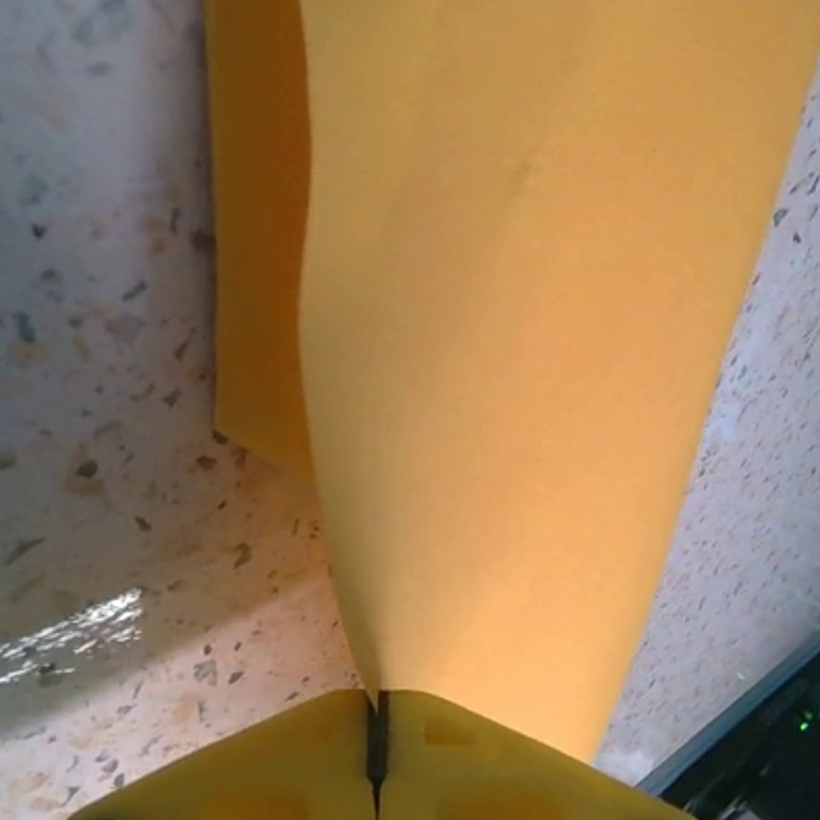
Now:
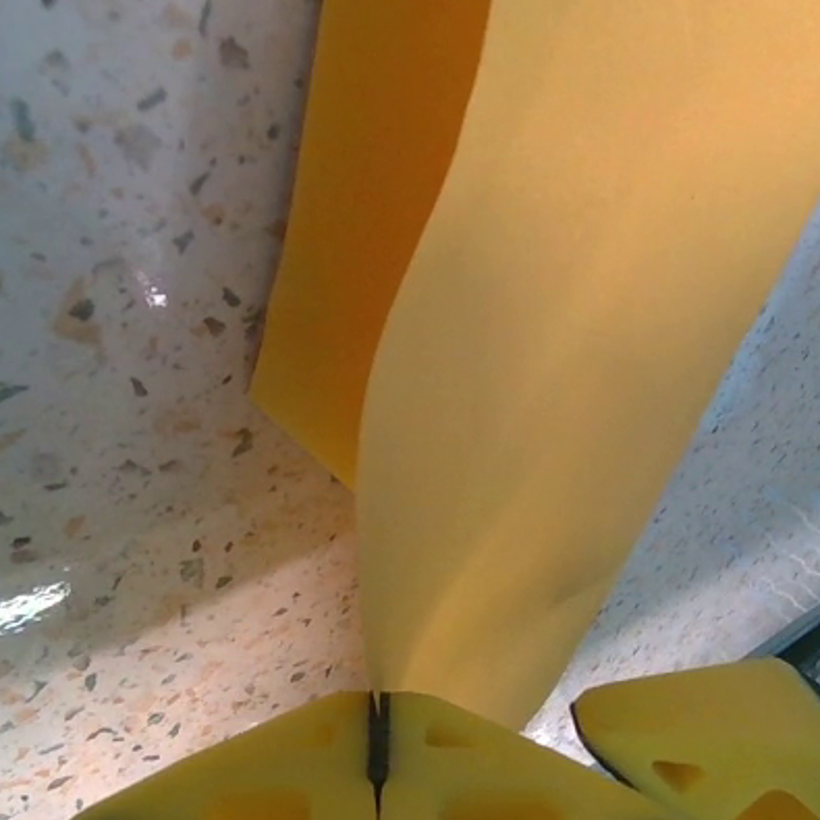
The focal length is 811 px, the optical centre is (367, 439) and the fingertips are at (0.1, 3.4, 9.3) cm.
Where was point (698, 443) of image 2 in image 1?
[688, 486]
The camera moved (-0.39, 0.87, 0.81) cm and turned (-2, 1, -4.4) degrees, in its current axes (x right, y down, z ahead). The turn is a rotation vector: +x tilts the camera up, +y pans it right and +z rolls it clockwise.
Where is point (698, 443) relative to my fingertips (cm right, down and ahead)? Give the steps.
Match in image 1: (688, 486)
Lens distortion: small
Corrected for the turn = (688, 486) rotated by (2, -1, 4.4) degrees = (668, 481)
Disparity in y = 481 - 443 = 38 px
Pixels from centre = 481 - 439 = 42 px
Depth = (focal length × move down - pixels from centre × move ahead) / disparity = (811 × 0.87 - 42 × 0.81) / 38 = (705.57 - 34.02) / 38 = 671.55 / 38 = 17.7 cm
Right of the camera = (x - centre x) × depth / focal length = (698 - 367) × 17.7 / 811 = 7.2 cm
Down from the camera = (y - centre y) × depth / focal length = (443 - 439) × 17.7 / 811 = 0.1 cm
From the fingertips = (right, down, depth) - fingertips = (7.2, 0.1, 17.7) - (0.1, 3.4, 9.3) = (7.1, -3.3, 8.4) cm
Between the fingers? no
